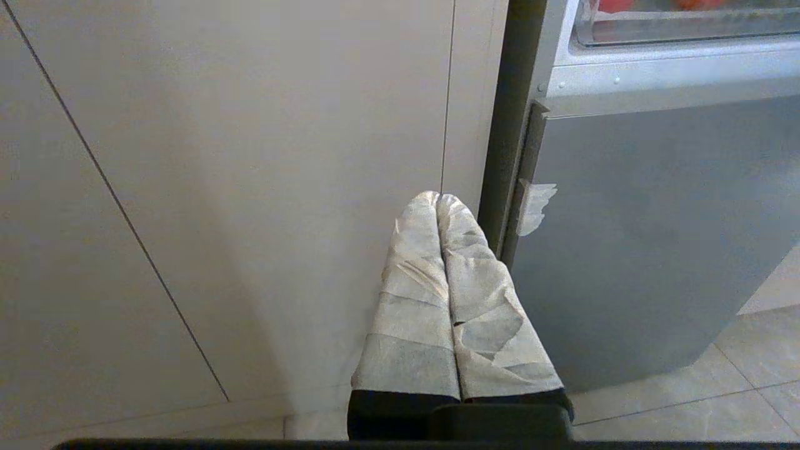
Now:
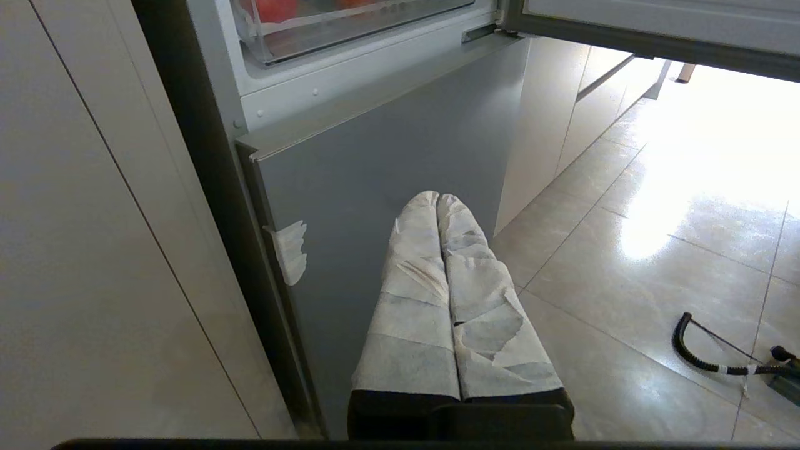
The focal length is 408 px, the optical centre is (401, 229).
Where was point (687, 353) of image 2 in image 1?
out of view
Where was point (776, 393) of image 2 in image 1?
out of view
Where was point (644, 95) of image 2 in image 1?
out of view
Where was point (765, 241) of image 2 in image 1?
out of view
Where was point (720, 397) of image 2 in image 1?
out of view
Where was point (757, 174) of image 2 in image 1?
out of view
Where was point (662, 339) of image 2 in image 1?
out of view
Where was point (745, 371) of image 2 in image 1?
out of view
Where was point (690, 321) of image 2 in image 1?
out of view
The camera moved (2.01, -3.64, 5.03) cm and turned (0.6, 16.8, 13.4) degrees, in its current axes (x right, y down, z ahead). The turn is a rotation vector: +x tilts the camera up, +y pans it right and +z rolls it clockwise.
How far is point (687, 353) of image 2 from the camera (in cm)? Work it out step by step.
Match in image 1: out of view, so can't triangulate
Depth by eye ~ 115.3 cm
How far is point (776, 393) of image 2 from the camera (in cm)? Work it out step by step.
Match in image 1: out of view, so can't triangulate
Depth by eye ~ 107.1 cm
